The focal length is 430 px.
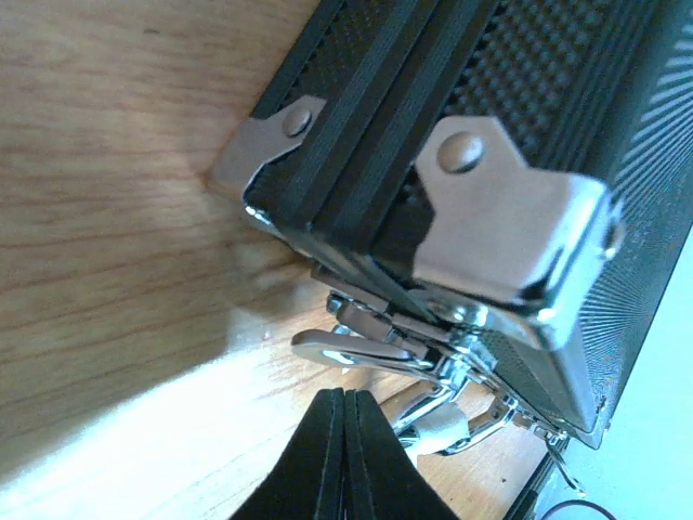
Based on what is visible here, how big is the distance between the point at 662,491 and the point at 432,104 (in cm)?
85.9

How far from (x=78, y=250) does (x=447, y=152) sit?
58 millimetres

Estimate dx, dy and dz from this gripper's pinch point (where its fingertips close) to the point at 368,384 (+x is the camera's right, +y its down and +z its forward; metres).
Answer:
(0.008, 0.008, 0.053)

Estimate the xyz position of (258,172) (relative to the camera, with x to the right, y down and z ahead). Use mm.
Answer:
(-14, -15, 71)

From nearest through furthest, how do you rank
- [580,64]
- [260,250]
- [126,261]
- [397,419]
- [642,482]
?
[580,64]
[126,261]
[260,250]
[397,419]
[642,482]

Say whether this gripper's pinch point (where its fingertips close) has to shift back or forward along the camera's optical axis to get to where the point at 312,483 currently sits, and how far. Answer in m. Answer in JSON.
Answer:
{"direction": "back", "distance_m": 0.039}

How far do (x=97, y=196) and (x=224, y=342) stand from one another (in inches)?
1.65

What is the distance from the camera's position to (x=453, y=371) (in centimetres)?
8.4

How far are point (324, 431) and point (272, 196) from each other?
0.04 m

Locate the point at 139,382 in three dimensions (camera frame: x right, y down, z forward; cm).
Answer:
(-4.0, 2.4, 8.2)

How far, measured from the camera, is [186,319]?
0.09 meters

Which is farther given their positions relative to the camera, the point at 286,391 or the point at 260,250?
the point at 286,391

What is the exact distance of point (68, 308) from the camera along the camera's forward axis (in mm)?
68

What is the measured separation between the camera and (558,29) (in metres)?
0.05

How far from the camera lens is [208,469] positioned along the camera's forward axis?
10.3 centimetres

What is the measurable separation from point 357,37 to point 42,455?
3.55 inches

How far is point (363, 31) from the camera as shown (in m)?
0.07

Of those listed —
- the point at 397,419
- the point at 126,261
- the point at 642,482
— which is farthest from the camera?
the point at 642,482

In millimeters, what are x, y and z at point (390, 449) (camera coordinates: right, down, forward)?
(7, 28, 64)

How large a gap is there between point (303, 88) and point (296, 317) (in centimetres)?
5.8

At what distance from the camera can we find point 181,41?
69mm

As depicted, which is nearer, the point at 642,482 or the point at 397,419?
the point at 397,419

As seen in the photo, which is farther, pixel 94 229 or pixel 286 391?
pixel 286 391

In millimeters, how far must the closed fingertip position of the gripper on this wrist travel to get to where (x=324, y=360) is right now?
13

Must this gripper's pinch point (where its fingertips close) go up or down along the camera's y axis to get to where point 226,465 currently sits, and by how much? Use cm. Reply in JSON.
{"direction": "down", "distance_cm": 1.8}

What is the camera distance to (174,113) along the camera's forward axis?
0.07m

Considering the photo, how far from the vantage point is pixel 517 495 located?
1.638 feet
